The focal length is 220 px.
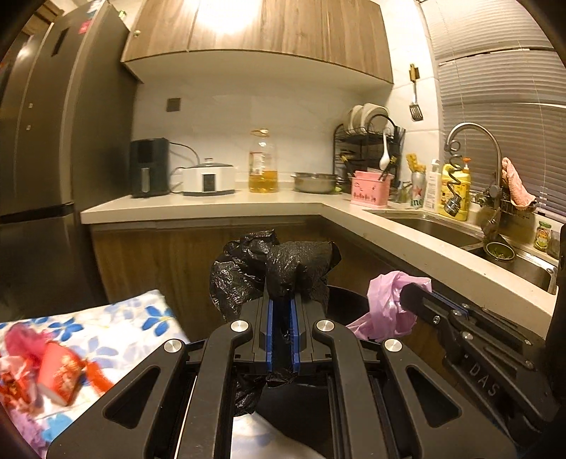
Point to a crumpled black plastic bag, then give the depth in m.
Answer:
[283,263], 0.101 m

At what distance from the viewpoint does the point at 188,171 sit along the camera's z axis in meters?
0.920

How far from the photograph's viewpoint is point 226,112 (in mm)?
1136

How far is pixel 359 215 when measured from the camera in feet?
1.966

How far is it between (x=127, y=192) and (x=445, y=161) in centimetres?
169.8

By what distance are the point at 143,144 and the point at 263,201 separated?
0.704 meters

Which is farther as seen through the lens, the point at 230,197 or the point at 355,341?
the point at 230,197

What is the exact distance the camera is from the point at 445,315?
9.5cm

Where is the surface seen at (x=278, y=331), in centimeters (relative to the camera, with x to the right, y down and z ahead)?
(-0.1, 4.8, 9.6)

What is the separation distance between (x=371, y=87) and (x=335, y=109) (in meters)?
0.304

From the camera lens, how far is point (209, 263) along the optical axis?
0.792 m

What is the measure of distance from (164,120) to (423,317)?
1418 mm

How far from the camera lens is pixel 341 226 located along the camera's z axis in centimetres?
71.5

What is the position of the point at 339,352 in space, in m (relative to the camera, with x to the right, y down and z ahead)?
(0.019, 0.040, 0.063)

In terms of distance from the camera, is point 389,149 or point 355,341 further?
point 389,149

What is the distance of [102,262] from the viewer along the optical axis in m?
0.672

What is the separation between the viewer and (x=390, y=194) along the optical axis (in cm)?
102.5

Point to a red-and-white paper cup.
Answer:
(62, 374)

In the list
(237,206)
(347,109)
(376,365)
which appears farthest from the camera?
(347,109)
